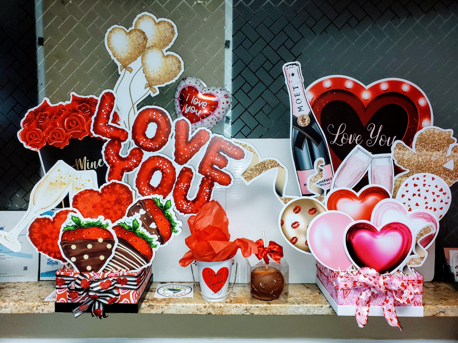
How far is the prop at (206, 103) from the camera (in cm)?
100.0
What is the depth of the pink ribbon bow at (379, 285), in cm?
81.7
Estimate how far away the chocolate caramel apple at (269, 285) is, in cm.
96.2
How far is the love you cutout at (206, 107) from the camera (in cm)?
100.0
